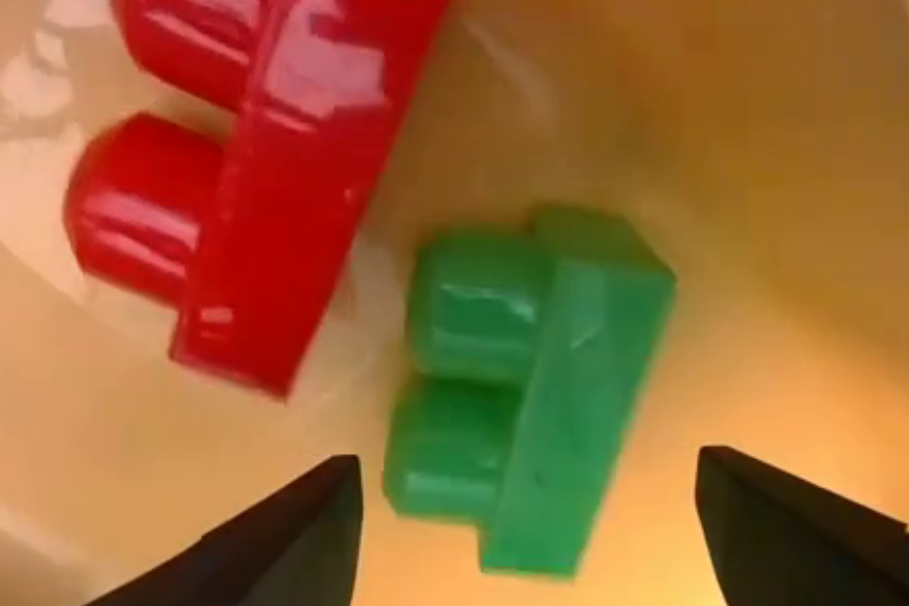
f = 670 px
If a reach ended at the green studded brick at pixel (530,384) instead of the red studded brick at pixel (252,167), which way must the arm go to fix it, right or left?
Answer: left
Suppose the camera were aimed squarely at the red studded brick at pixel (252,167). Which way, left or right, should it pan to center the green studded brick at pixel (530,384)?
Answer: right
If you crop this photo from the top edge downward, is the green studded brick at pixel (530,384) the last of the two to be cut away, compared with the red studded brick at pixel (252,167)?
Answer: yes
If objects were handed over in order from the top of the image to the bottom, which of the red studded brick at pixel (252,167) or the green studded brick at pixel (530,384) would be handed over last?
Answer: the green studded brick
